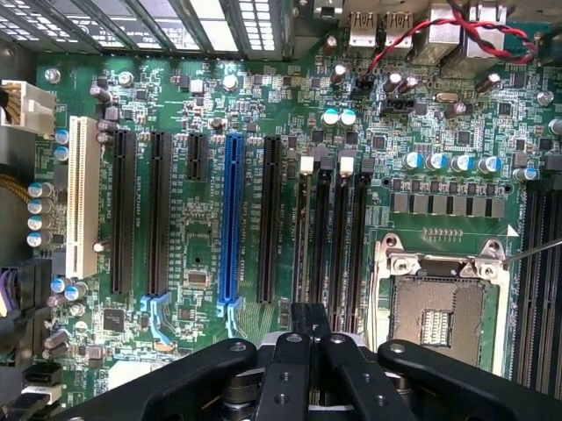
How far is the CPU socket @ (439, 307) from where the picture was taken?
0.190 meters

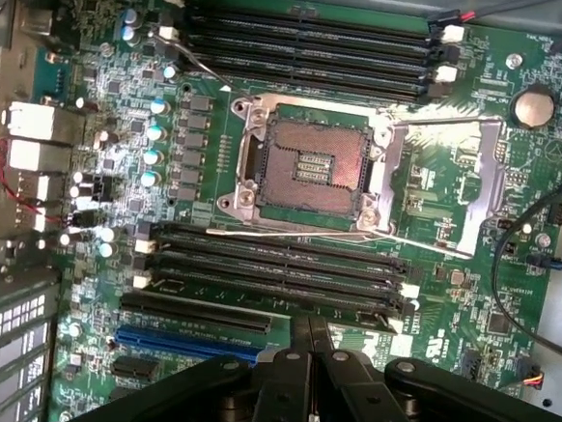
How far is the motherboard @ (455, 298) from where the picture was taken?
0.218 meters

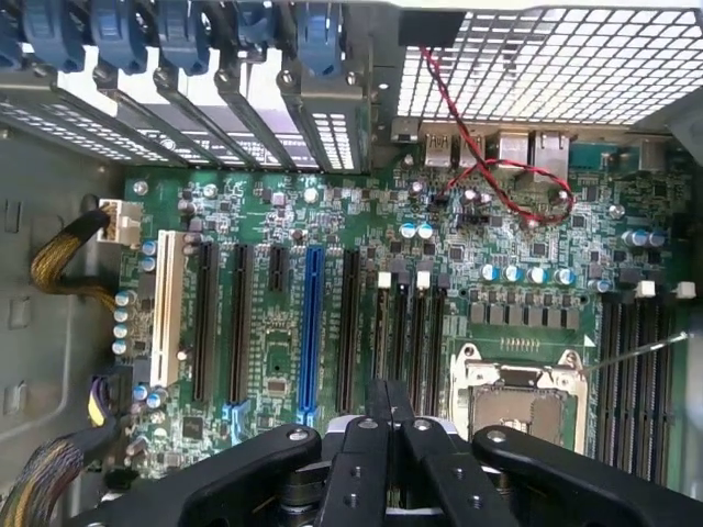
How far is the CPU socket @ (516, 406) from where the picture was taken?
0.238 meters

